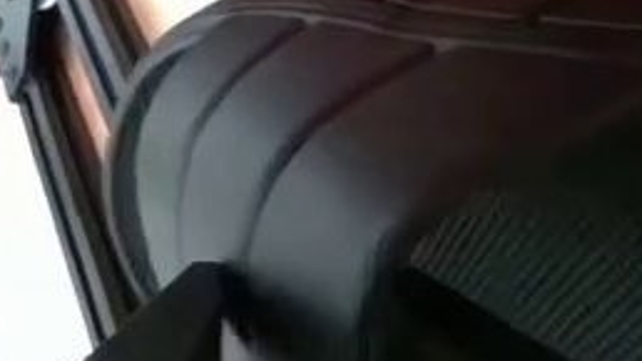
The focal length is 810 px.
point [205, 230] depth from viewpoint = 11 centimetres
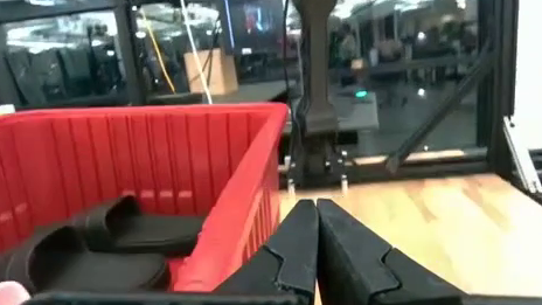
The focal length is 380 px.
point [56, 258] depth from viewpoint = 48 centimetres
